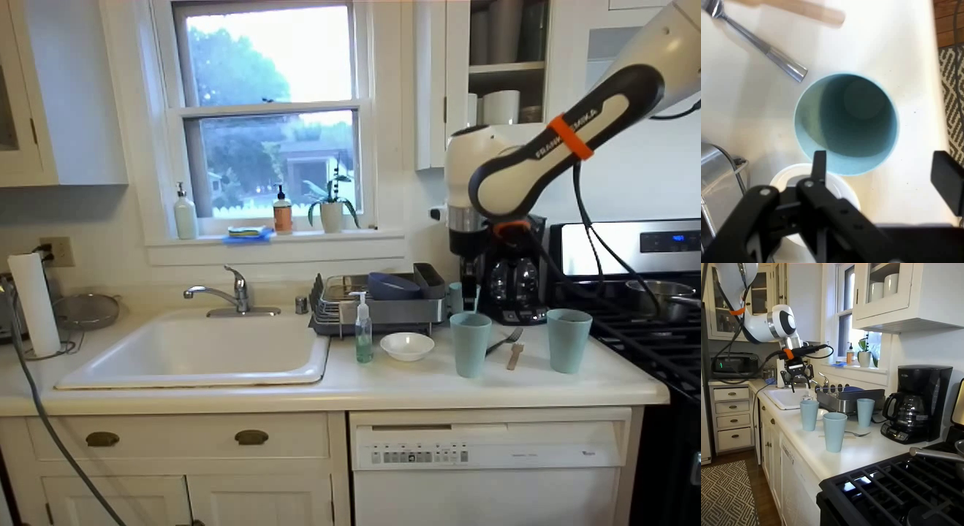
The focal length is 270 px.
more distant: the spot at pixel column 942, row 183 or the spot at pixel column 728, row 92 = The spot at pixel column 728, row 92.
the metal fork at column 759, row 44 distance from lens = 357 millimetres.
depth of the wooden fork at column 807, row 11 = 331 millimetres.
nearest to cam (the spot at pixel column 943, row 11|the spot at pixel column 753, row 55) = The spot at pixel column 753, row 55.
depth reading for the spot at pixel column 766, row 180 = 424 millimetres.
true distance the wooden fork at column 807, row 11 to the metal fork at column 759, row 44 = 78 millimetres.
